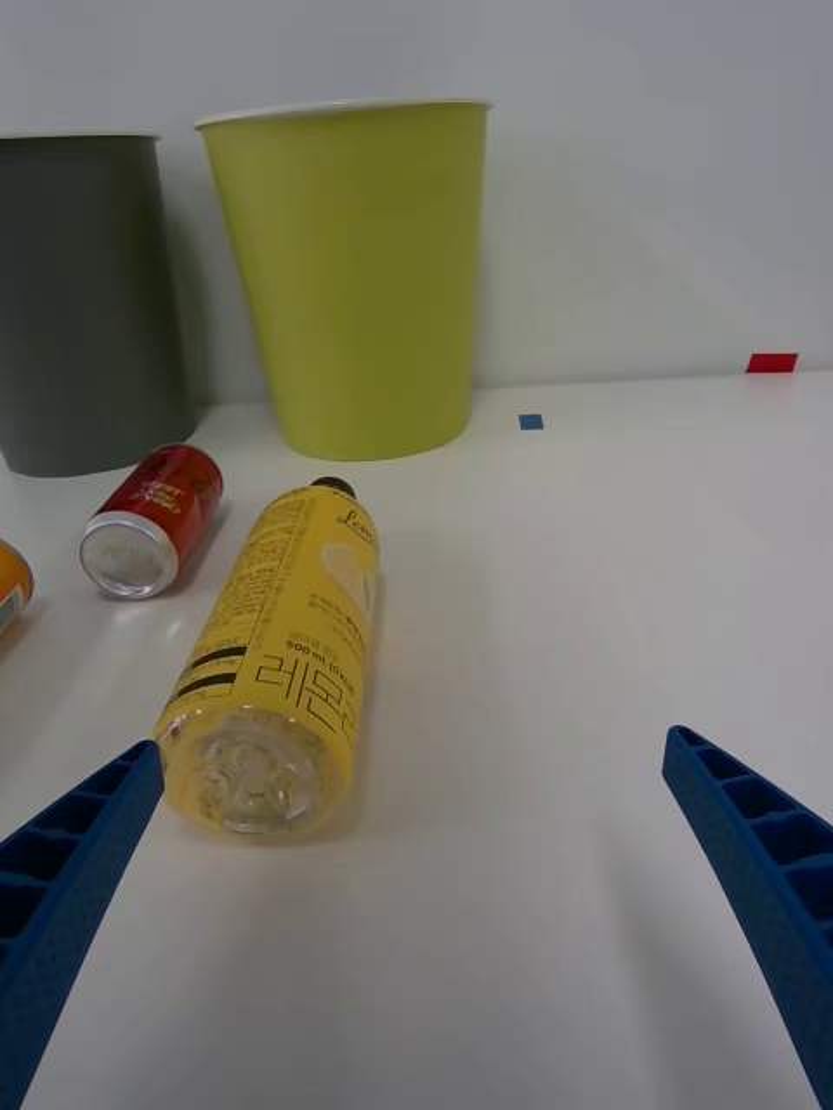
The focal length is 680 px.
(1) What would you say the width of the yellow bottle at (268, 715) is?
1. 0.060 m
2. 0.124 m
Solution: 1.
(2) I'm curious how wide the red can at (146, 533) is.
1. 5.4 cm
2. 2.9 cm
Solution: 1.
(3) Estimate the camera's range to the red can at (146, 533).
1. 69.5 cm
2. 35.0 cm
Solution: 2.
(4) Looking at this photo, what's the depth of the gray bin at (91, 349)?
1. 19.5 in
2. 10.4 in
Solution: 1.
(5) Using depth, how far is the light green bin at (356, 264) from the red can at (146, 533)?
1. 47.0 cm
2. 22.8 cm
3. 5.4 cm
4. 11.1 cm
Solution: 2.
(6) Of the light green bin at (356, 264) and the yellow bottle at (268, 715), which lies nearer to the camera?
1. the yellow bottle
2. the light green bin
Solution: 1.
